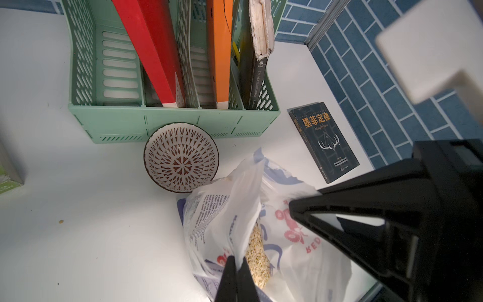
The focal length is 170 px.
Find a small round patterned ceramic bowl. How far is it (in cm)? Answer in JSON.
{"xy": [182, 158], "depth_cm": 31.0}
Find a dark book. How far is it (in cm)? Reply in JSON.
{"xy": [332, 154], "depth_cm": 46.1}
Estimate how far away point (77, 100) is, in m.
0.226
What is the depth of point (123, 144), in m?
0.292
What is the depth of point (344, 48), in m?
0.558
